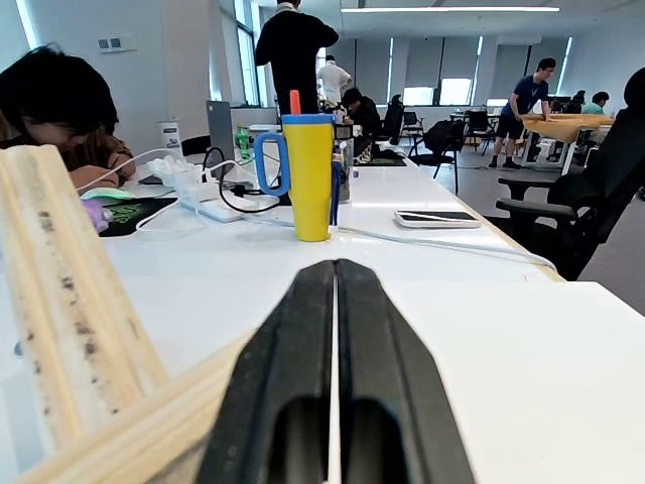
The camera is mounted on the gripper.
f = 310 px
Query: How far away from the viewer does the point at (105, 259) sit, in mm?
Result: 206 mm.
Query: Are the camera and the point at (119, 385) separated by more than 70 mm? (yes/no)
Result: Yes.
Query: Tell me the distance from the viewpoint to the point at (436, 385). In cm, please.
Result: 5.8 cm.
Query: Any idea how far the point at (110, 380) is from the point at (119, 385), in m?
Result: 0.006 m.
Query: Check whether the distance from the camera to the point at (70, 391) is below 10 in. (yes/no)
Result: Yes.
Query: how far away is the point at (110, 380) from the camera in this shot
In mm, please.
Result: 162 mm.
